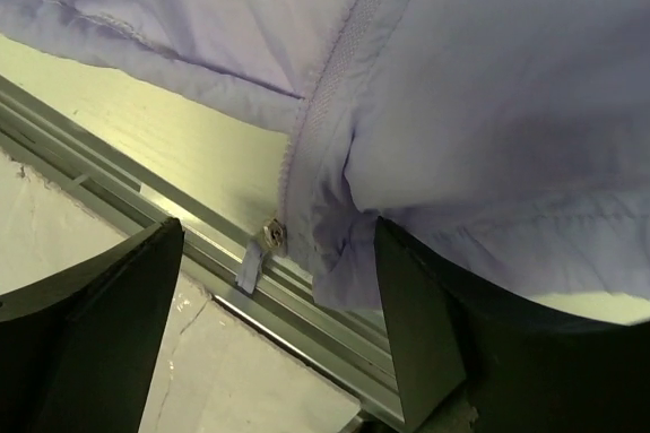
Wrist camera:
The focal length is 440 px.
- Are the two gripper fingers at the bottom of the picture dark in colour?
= Yes, both gripper fingers are black or very dark.
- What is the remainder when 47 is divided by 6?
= 5
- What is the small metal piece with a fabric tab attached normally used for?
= Opening and closing a zipper
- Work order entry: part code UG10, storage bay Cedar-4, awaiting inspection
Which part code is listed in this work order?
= UG10
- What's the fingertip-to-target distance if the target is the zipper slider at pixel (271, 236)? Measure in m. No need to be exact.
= 0.03
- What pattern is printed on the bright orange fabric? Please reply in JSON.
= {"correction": "The fabric is pale purple, not bright orange", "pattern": "none visible, it looks plain"}
